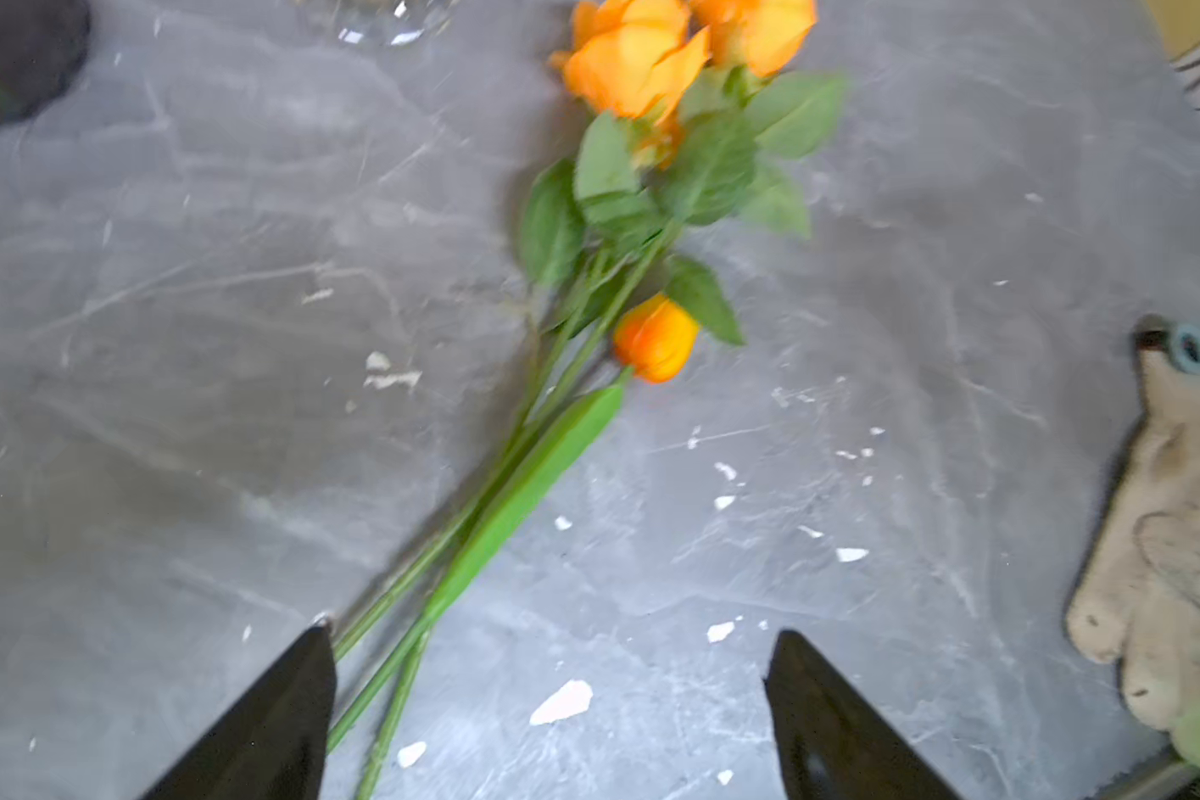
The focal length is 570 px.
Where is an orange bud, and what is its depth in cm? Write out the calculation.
Pixel: (654, 338)
Endpoints: (631, 367), (681, 307)
Size in pixels = sqrt((681 - 631)**2 + (367 - 307)**2) = 78 px
True size ~ 3.4 cm
Depth = focal length * true size / size in pixels = 570 * 3.4 / 78 = 24.8 cm
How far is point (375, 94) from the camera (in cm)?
28.4
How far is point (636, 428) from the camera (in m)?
0.274
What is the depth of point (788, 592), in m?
0.271
